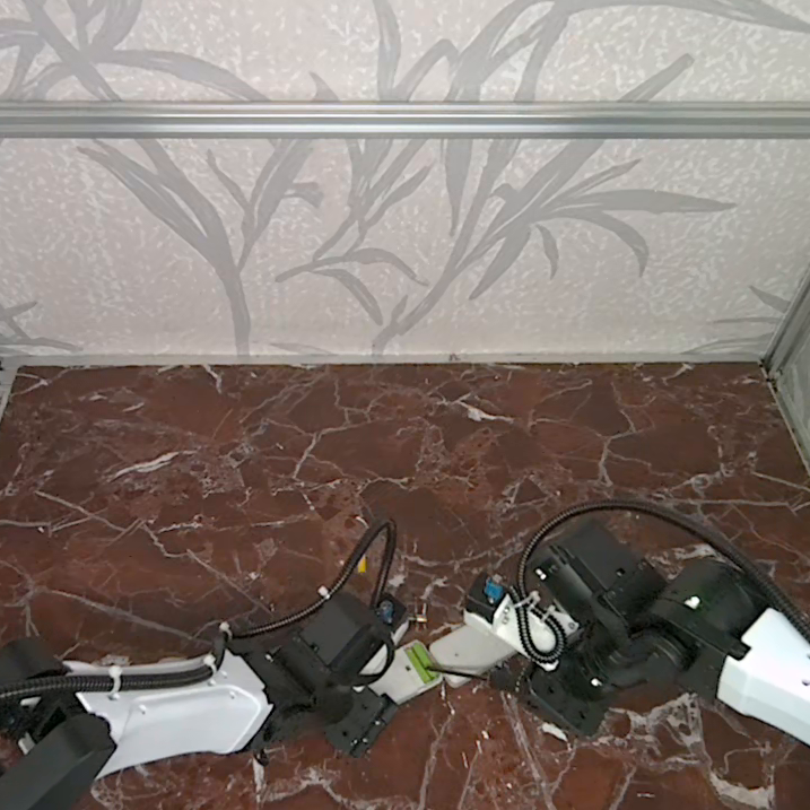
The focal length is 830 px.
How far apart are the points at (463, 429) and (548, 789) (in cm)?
49.3
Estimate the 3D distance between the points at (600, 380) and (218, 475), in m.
0.58
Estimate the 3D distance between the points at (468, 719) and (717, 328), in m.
0.73
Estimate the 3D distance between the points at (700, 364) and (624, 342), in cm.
11.8
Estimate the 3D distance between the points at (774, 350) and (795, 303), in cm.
8.9
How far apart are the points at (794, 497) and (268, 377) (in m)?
0.74
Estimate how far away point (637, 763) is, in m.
0.88
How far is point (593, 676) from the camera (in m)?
0.66
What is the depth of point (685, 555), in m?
1.04
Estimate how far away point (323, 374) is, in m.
1.24
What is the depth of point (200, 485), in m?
1.11
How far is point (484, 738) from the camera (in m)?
0.89
